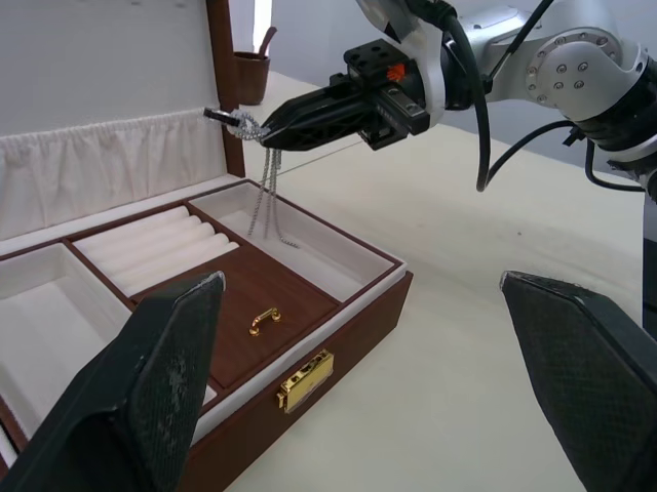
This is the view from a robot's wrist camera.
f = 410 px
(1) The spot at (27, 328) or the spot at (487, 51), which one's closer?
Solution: Pretty sure it's the spot at (27, 328).
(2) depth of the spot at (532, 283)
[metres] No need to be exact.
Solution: Roughly 0.09 m.
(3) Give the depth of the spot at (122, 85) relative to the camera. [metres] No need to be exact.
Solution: Maybe 0.28 m.
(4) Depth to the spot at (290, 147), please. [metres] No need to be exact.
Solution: 0.26 m, roughly.
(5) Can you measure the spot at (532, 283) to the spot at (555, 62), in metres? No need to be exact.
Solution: About 0.23 m.
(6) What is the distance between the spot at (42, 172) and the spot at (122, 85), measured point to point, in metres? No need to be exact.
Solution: Roughly 0.08 m in a straight line.
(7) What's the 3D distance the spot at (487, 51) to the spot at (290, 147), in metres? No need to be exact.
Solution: I'd say 0.14 m.
